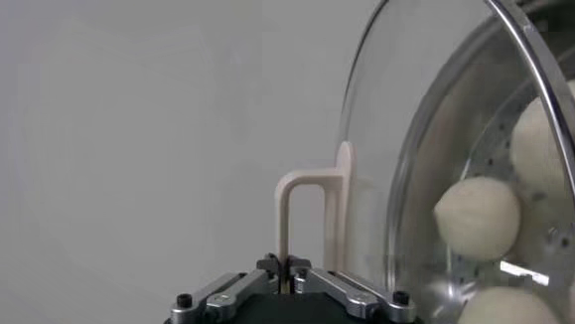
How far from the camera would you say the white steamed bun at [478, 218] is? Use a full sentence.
The z-distance from the camera to the white steamed bun at [478, 218] is 27.4 cm.
